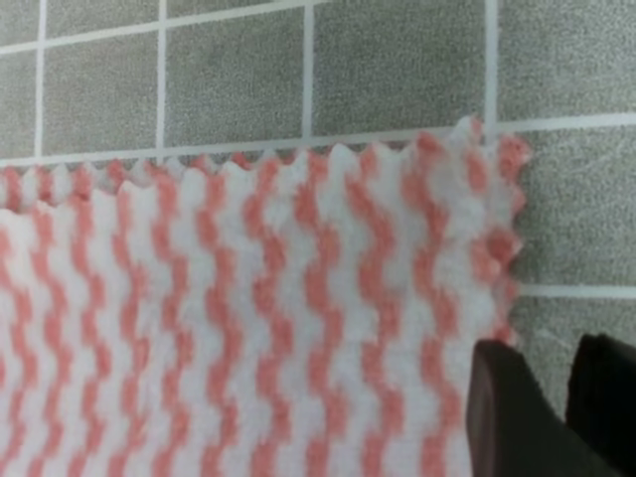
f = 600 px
Query: 24 cm — is the spot at (x=127, y=129) closer than that to the camera?
Result: Yes
Query: How much is the distance from the spot at (x=127, y=129) to the spot at (x=369, y=292)? Answer in a sentence.
Result: Measured in 3D, the distance from the spot at (x=127, y=129) to the spot at (x=369, y=292) is 9.2 cm.
Query: Estimate how far from the lens the spot at (x=353, y=435) is. Answer in a sentence.
Result: The photo places the spot at (x=353, y=435) at a depth of 15.7 cm.
Query: What's the distance between the spot at (x=353, y=435) and the spot at (x=566, y=19)? Answer in a sentence.
Result: The spot at (x=566, y=19) lies at a distance from the spot at (x=353, y=435) of about 11.4 cm.
Query: The spot at (x=373, y=401) to the spot at (x=464, y=310), how far? Answer in a sentence.
Result: A string stretched from the spot at (x=373, y=401) to the spot at (x=464, y=310) would measure 3.3 cm.
Query: Could you figure out which of the spot at (x=566, y=19) and the spot at (x=272, y=148) is farther away? Answer in a sentence.
Result: Comparing the spot at (x=272, y=148) and the spot at (x=566, y=19), the more distant object is the spot at (x=272, y=148).
